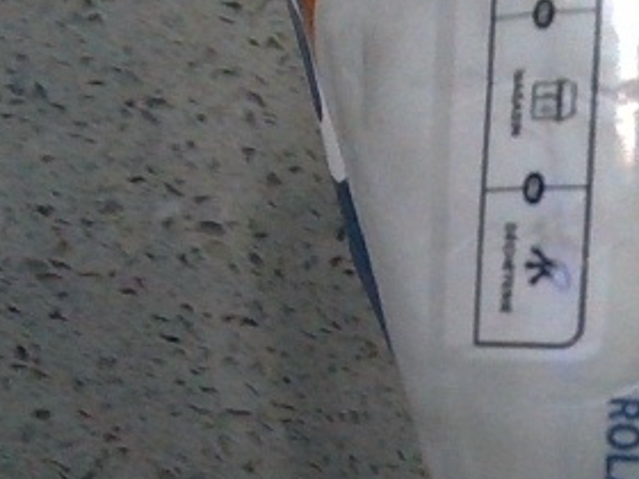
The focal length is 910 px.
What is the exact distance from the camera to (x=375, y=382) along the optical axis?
15.0 cm

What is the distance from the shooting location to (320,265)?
0.484 ft

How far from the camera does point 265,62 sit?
14.8 centimetres

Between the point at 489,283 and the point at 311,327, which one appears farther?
the point at 311,327

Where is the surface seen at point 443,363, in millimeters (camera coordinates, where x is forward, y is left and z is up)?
(60, -8, -8)

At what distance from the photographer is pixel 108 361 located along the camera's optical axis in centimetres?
12.7

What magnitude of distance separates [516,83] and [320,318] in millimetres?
92

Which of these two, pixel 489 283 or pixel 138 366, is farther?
pixel 138 366

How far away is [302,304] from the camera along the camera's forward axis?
0.474 feet

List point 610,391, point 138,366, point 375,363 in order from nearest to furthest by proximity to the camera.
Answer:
point 610,391
point 138,366
point 375,363

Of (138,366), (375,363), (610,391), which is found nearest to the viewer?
(610,391)

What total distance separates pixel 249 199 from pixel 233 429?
3.5 centimetres

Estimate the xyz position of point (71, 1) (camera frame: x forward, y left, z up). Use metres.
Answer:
(0.132, 0.033, 0.032)

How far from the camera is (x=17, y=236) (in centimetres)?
12.3

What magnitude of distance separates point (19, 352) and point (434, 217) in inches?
3.05

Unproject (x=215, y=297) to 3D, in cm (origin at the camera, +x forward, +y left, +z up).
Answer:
(13.7, 1.5, -0.9)

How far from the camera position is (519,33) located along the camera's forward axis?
2.27 inches

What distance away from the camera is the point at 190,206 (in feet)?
0.448

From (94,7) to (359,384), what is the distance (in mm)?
68

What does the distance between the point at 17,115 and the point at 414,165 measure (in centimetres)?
7.9

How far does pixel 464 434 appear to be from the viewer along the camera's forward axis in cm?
5.9

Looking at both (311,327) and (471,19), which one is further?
(311,327)
